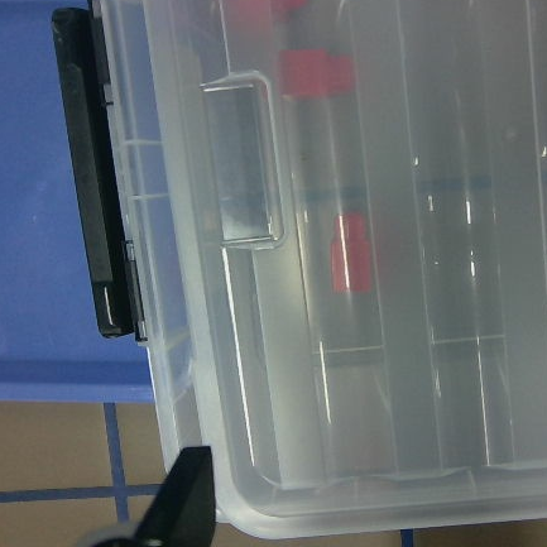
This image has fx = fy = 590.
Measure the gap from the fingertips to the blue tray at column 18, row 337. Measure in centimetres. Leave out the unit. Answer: 43
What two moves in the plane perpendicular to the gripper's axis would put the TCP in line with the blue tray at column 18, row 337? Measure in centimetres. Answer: 28 to the left / 5 down
